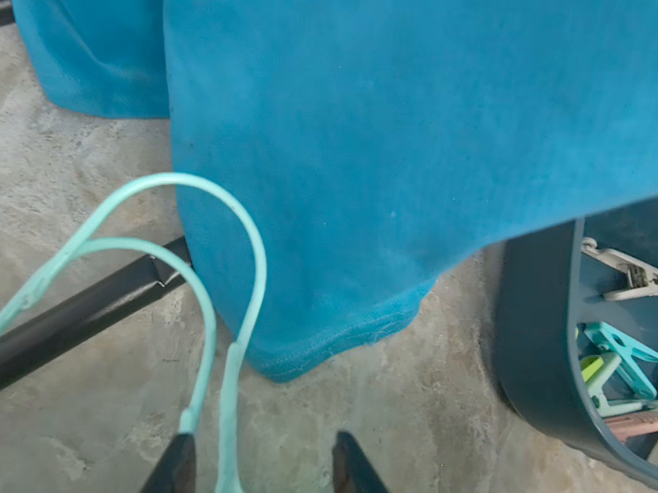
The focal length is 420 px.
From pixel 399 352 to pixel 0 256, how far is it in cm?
22.5

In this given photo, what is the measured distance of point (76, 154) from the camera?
0.211 m

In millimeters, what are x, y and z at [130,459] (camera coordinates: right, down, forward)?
(-96, 95, 195)

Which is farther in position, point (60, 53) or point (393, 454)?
point (393, 454)

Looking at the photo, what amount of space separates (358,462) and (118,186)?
0.636 ft

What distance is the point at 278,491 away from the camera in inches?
8.71

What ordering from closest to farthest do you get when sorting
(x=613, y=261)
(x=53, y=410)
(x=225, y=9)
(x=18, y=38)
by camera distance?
(x=225, y=9), (x=53, y=410), (x=18, y=38), (x=613, y=261)

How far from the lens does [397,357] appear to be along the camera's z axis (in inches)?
10.46

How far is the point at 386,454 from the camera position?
0.820 ft

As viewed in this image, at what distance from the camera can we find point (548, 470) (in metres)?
0.292

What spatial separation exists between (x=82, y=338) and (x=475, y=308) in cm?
23.8

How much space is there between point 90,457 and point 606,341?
1.058 feet

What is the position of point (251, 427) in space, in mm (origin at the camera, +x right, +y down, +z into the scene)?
(-42, 88, 222)

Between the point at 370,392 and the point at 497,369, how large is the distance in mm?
86

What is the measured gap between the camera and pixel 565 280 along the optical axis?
0.243 meters

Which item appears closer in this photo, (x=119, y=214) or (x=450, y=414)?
(x=119, y=214)

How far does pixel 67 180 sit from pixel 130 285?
0.240 ft

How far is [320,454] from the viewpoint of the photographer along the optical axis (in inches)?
9.22

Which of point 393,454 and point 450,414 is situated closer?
point 393,454

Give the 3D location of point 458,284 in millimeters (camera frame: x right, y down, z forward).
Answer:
(83, 22, 296)

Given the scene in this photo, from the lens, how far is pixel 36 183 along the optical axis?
7.84 inches

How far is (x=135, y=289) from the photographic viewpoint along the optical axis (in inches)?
7.34

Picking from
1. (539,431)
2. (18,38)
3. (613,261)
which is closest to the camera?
(18,38)
